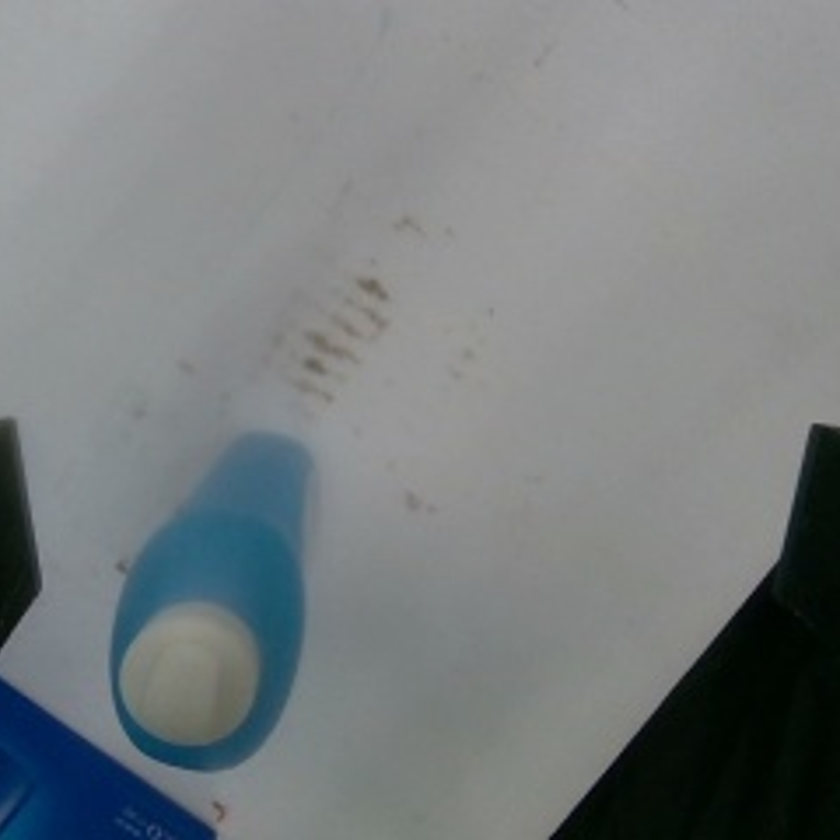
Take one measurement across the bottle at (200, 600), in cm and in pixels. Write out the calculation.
Actual span ≈ 5.1 cm
Endpoints: (123, 597), (301, 604)
Apparent span = √((301 − 123)² + (604 − 597)²) = 178 px
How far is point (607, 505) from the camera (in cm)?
36.5
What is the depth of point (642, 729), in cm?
37.9
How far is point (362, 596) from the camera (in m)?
0.371
